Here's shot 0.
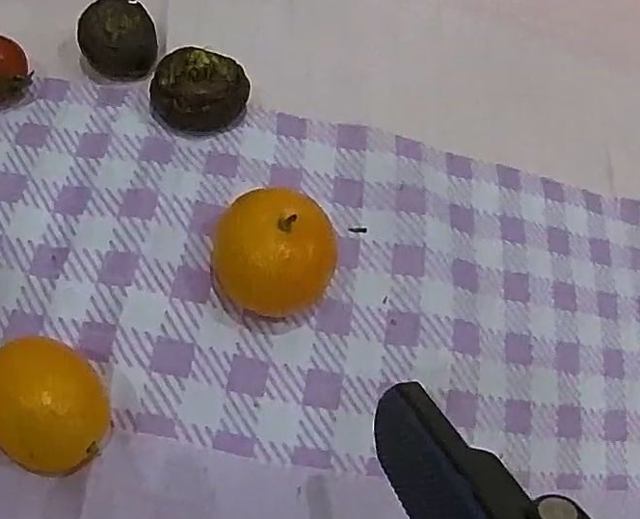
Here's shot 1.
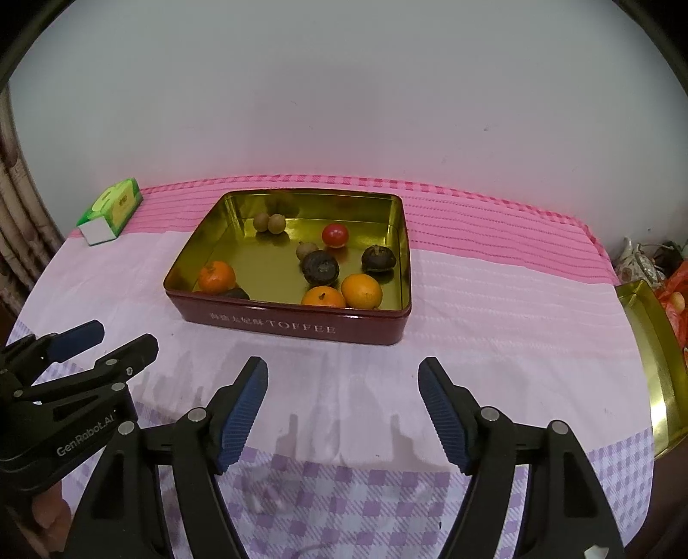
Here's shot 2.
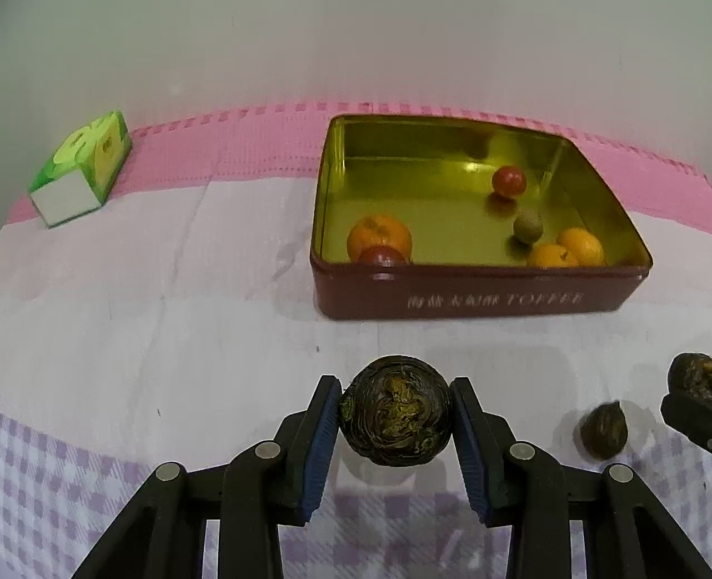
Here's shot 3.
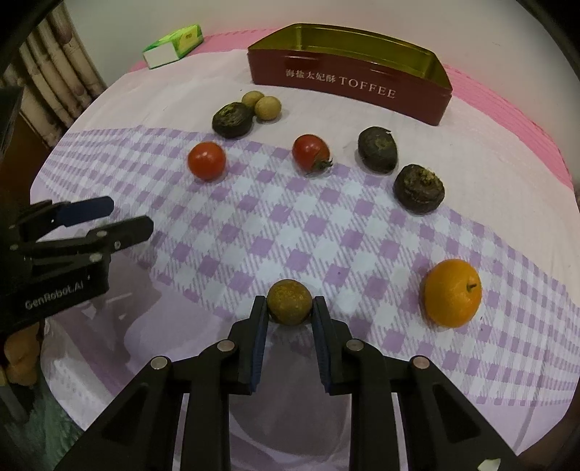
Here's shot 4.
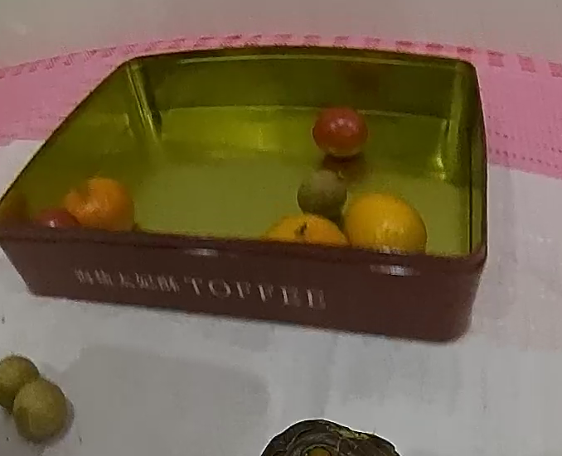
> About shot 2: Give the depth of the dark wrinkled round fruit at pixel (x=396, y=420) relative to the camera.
The picture puts the dark wrinkled round fruit at pixel (x=396, y=420) at a depth of 97 mm.
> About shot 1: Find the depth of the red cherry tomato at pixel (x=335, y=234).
The red cherry tomato at pixel (x=335, y=234) appears at a camera distance of 295 mm.
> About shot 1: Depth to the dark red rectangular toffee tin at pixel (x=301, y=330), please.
In camera coordinates, the dark red rectangular toffee tin at pixel (x=301, y=330) has a depth of 228 mm.
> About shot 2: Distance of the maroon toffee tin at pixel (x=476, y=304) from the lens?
The picture puts the maroon toffee tin at pixel (x=476, y=304) at a depth of 196 mm.
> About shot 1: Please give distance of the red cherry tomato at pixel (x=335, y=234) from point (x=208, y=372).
The Euclidean distance from the red cherry tomato at pixel (x=335, y=234) to point (x=208, y=372) measures 198 mm.
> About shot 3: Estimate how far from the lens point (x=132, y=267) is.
In camera coordinates, point (x=132, y=267) has a depth of 145 mm.
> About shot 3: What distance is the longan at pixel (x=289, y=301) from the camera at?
Seen from the camera, the longan at pixel (x=289, y=301) lies at a depth of 106 mm.
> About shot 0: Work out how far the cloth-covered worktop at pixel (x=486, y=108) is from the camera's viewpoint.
Along the camera's viewing axis, the cloth-covered worktop at pixel (x=486, y=108) is 280 mm out.
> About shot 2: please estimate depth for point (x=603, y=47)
The camera is separated from point (x=603, y=47) by 265 mm.
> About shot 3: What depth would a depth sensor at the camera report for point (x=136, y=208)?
The range from the camera to point (x=136, y=208) is 166 mm.
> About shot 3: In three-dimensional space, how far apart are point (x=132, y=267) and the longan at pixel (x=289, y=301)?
The real-world distance between point (x=132, y=267) and the longan at pixel (x=289, y=301) is approximately 130 mm.
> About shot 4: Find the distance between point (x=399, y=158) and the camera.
Measured from the camera, point (x=399, y=158) is 300 mm away.
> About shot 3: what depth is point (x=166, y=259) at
Along the camera's viewing axis, point (x=166, y=259) is 146 mm out.
